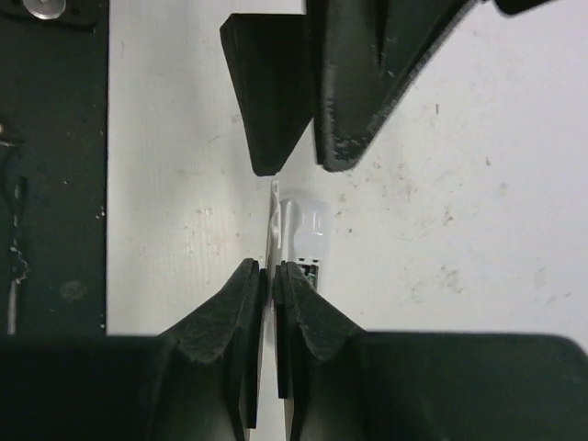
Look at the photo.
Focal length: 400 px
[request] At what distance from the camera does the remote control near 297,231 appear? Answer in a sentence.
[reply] The photo places the remote control near 297,231 at a depth of 13.9 in.
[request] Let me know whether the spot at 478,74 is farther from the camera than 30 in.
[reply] No.
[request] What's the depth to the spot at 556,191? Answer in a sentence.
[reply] From the lens, the spot at 556,191 is about 21.1 in away.
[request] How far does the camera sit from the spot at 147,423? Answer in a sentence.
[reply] The camera sees the spot at 147,423 at a depth of 1.3 in.
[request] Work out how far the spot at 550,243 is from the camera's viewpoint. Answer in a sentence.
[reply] The spot at 550,243 has a depth from the camera of 20.5 in.
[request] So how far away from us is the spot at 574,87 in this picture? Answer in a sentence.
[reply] In camera coordinates, the spot at 574,87 has a depth of 22.5 in.
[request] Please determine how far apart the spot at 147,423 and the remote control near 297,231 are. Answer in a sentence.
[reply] In the real scene, the spot at 147,423 and the remote control near 297,231 are separated by 12.6 in, point to point.
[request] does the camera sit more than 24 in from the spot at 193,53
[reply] No.
